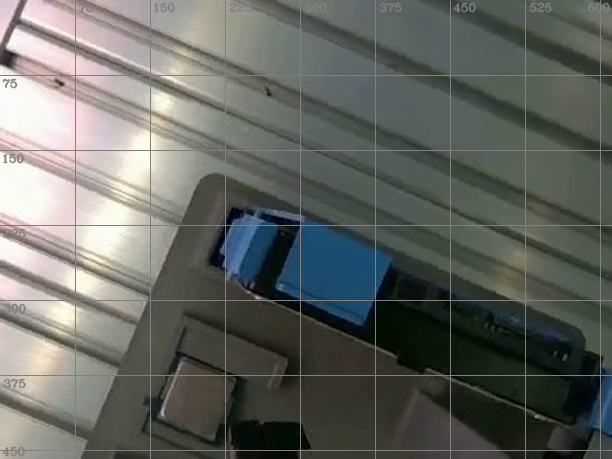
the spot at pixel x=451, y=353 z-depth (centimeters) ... 18.5
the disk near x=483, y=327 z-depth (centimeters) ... 18.7
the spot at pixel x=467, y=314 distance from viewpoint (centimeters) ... 18.6
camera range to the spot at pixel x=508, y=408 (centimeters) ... 34.6
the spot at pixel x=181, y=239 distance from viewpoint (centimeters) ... 31.8
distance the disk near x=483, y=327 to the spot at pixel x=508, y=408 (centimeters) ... 18.0
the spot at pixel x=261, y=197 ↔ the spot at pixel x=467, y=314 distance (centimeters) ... 16.0
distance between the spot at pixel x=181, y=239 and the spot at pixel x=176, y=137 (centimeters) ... 5.4
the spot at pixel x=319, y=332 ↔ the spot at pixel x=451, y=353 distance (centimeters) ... 14.8
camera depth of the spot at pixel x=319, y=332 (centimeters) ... 32.8
